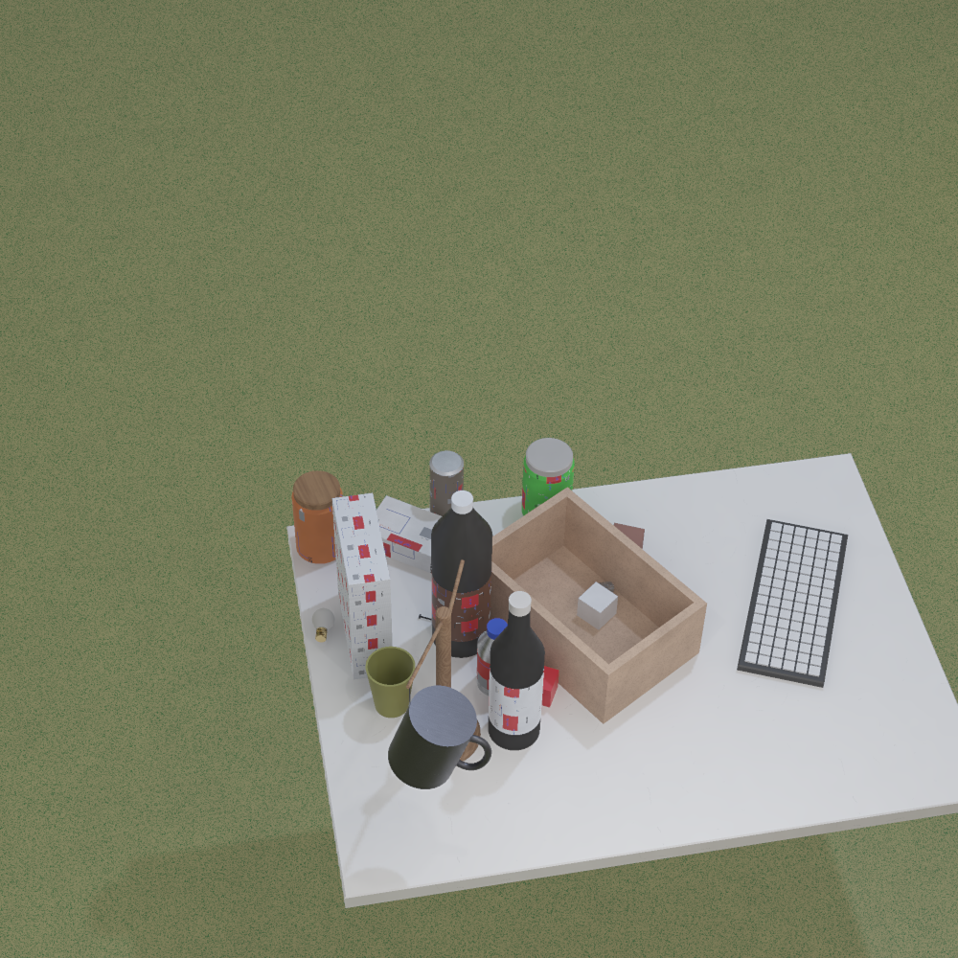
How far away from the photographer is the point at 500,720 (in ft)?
9.03

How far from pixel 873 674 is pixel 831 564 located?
0.20 meters

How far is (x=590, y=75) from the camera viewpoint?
5202 millimetres

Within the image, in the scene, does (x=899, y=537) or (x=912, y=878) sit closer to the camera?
(x=912, y=878)

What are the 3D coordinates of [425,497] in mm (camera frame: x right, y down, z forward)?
(-115, 40, 4175)

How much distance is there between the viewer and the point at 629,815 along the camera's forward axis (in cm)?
272.5

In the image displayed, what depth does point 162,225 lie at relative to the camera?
476.5cm

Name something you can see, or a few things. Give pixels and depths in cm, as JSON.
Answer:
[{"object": "box", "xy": [361, 579], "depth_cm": 271.9}, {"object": "cup", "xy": [390, 679], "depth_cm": 284.6}]

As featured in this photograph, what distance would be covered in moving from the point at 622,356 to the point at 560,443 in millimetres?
1486

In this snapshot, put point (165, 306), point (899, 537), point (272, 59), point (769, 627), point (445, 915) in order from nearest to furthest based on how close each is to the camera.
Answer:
1. point (769, 627)
2. point (445, 915)
3. point (899, 537)
4. point (165, 306)
5. point (272, 59)

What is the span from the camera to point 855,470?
3.17m

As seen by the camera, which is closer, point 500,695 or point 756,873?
point 500,695

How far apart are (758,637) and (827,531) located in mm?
252

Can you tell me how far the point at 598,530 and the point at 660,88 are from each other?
250.6 cm

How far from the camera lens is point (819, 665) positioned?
2.88m

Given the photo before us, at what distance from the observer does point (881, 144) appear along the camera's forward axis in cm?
501.8

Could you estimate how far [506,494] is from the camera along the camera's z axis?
13.726 feet

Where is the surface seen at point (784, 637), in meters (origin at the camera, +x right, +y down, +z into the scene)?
(0.460, 0.239, 2.920)
